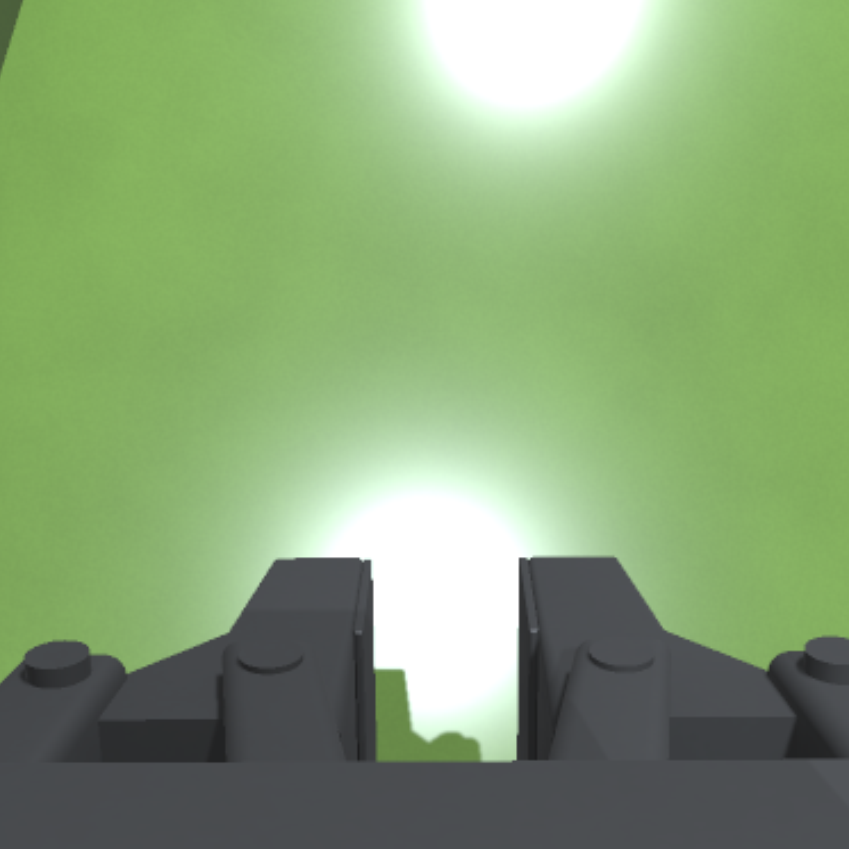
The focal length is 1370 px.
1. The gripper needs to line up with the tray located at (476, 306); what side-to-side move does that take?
right: 0.006 m
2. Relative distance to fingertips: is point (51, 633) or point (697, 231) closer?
point (51, 633)
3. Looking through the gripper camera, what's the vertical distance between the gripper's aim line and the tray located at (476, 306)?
up: 0.008 m
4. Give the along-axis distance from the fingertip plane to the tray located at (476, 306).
about 0.122 m
